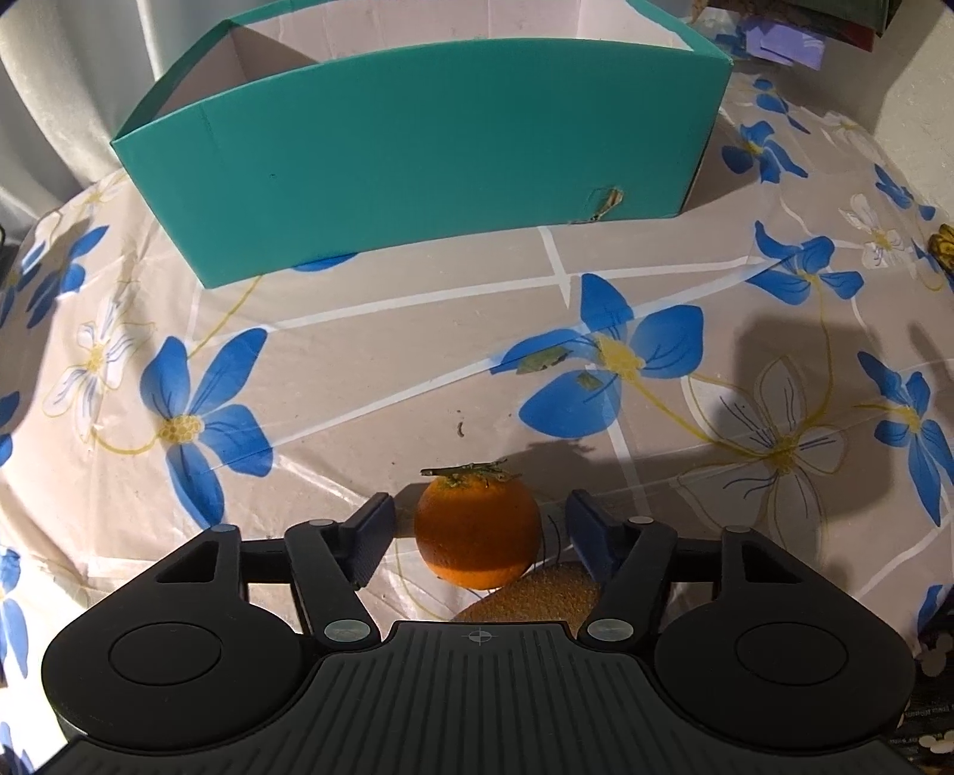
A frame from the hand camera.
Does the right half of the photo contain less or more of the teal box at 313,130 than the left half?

less

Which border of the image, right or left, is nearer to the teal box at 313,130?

left

